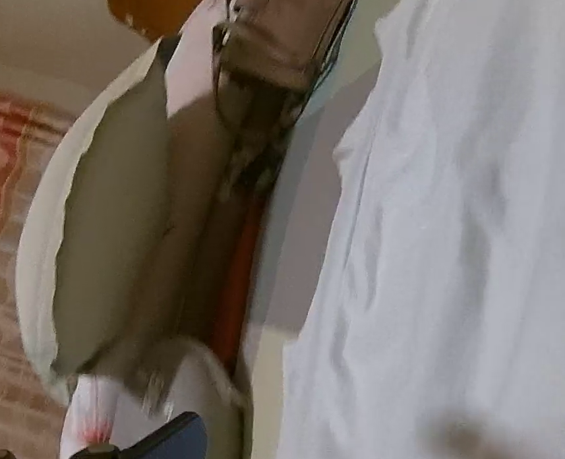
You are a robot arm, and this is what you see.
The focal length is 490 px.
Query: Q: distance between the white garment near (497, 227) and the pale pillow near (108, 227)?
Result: ~18.2 in
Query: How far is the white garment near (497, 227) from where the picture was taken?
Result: ~6.8 in
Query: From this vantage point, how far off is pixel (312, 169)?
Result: ~18.7 in
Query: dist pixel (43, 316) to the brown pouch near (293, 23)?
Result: ~17.9 in
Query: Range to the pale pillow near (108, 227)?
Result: ~21.3 in
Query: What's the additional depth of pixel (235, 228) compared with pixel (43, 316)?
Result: ~8.7 in
